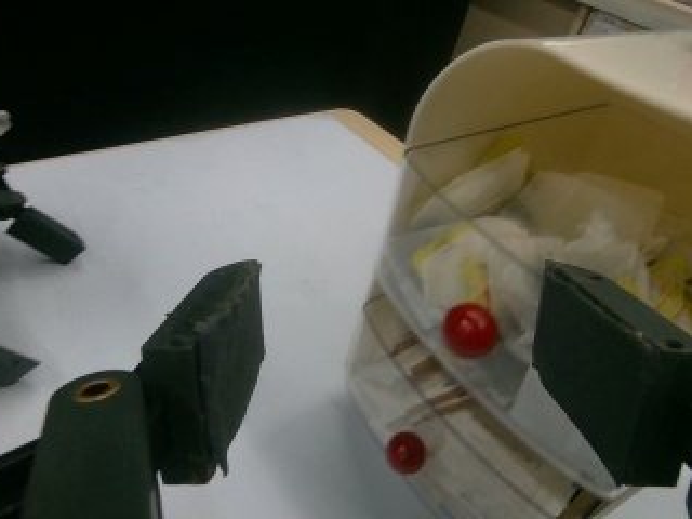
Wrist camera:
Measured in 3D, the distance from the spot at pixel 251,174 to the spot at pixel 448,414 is 0.305 metres.
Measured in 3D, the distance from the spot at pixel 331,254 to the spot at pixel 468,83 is 0.227 metres.
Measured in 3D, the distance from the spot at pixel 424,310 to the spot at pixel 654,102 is 0.096 metres.
